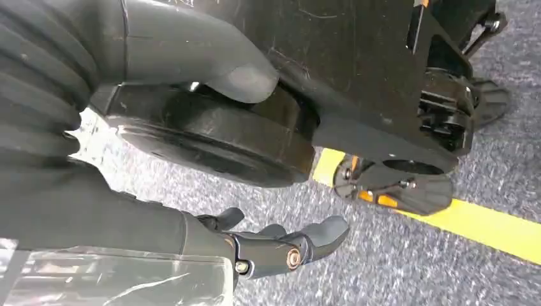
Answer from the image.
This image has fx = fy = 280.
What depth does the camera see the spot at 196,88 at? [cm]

about 14.5cm

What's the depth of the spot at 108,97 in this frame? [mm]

about 156mm

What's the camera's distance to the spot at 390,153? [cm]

about 30.0cm

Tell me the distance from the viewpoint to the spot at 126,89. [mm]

about 152mm

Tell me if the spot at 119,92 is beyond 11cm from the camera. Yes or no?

yes

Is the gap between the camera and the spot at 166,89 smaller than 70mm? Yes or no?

no

